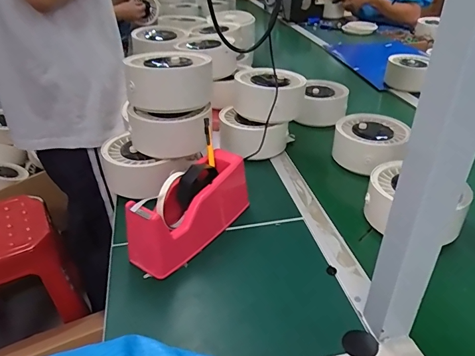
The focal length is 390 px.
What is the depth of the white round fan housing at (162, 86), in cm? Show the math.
Opposite edges: (125, 81), (212, 81)
Actual size ≈ 14.0 cm
Size in the image = 212 - 125 = 87 px
Distance from the camera = focal length * actual size / size in the image = 390 * 14.0 / 87 = 62.8 cm
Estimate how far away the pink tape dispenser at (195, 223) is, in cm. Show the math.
Opposite edges: (127, 253), (246, 182)
Actual size ≈ 20.2 cm
Size in the image = sqrt((246 - 127)^2 + (253 - 182)^2) = 139 px
Distance from the camera = focal length * actual size / size in the image = 390 * 20.2 / 139 = 56.7 cm
